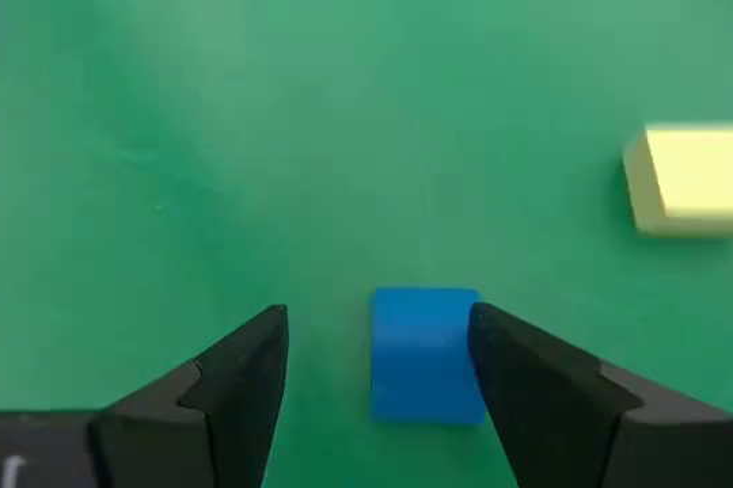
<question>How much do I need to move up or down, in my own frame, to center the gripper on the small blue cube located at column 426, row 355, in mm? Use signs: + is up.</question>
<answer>-11</answer>
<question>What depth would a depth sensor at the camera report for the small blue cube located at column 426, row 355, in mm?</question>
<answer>114</answer>
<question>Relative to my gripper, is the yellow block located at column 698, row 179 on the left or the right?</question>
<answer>right</answer>
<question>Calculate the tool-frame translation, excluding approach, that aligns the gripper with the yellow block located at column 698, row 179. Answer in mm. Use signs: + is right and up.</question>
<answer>98, 29</answer>
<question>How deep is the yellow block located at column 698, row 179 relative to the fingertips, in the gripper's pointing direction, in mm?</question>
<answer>32</answer>
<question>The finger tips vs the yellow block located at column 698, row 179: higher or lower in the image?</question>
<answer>lower</answer>
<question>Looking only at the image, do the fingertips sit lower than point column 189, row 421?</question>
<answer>no</answer>
